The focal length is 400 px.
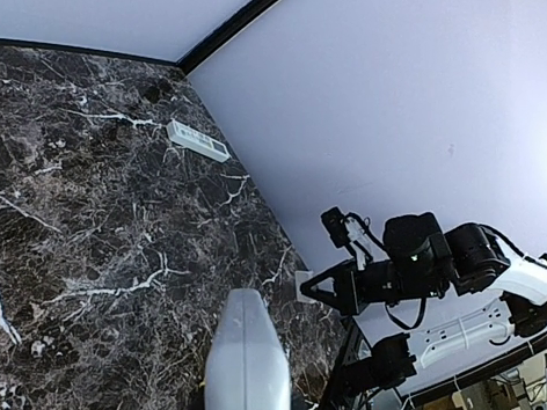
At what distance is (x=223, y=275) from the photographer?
1.931 ft

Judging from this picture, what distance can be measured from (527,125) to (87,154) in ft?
2.687

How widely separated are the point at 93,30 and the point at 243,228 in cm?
43.8

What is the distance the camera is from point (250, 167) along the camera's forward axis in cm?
93.3

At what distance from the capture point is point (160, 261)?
48.9 cm

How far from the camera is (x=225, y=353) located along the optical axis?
0.246 feet

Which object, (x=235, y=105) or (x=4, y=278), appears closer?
(x=4, y=278)

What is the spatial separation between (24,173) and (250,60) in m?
0.631

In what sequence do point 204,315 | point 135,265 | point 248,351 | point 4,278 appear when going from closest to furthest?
point 248,351
point 4,278
point 135,265
point 204,315

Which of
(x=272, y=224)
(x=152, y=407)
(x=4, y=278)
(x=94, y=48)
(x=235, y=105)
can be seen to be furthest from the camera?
(x=235, y=105)

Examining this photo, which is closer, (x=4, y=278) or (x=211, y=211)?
(x=4, y=278)

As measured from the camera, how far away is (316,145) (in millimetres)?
873

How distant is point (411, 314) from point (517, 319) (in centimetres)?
25.2

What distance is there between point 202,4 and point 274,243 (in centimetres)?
50.3

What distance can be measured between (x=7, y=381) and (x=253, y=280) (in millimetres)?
440

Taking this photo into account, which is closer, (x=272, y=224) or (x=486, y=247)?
(x=486, y=247)

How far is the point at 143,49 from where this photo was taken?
2.418ft

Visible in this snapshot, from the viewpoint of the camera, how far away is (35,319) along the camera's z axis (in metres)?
0.304

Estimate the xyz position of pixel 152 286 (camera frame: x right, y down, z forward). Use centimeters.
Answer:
(-14.4, 9.9, 45.5)

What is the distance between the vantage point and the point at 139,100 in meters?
0.639

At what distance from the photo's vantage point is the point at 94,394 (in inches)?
12.38

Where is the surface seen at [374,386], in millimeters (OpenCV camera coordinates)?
(194, 337, 677)

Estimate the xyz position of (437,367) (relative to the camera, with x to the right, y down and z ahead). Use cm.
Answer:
(41.0, 39.8, 87.2)
